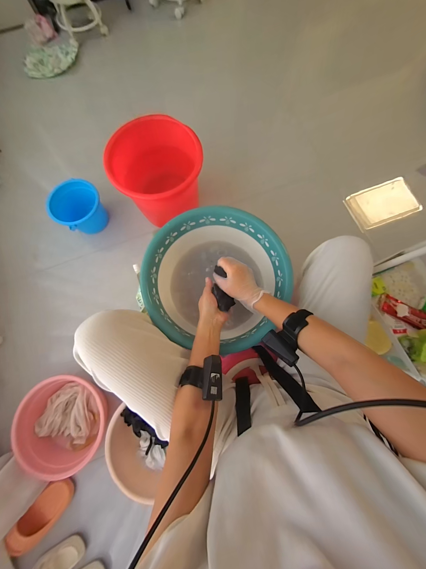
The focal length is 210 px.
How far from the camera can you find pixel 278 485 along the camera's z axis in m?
0.218

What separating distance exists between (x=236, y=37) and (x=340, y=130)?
3.423 ft

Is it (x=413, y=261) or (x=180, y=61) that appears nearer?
(x=413, y=261)

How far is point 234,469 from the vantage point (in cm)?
24.1

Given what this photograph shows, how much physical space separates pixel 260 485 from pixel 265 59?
222.3 cm

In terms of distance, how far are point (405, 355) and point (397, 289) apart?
0.184 m

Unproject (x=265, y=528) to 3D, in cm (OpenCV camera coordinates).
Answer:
(4.8, 22.2, 18.9)

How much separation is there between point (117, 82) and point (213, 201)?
1037 mm

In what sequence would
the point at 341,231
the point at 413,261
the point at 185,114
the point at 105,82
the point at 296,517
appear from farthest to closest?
1. the point at 185,114
2. the point at 105,82
3. the point at 341,231
4. the point at 413,261
5. the point at 296,517

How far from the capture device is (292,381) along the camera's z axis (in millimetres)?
432

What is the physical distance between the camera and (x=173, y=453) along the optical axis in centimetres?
31.5

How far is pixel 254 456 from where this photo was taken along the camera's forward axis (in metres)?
0.252

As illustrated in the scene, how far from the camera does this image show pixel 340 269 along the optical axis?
0.462 meters

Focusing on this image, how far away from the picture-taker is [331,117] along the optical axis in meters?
1.476

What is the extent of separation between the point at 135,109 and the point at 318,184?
1.478 meters

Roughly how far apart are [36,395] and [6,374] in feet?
0.761

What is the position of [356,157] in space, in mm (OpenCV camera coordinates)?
(800, -707, 1162)

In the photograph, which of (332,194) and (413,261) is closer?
(413,261)

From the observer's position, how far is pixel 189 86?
1.631m

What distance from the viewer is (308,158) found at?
55.37 inches

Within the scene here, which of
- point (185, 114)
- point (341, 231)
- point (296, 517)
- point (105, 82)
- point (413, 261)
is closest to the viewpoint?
point (296, 517)

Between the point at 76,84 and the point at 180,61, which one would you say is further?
the point at 180,61

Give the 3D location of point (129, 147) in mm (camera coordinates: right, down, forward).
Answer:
(-309, -508, 772)
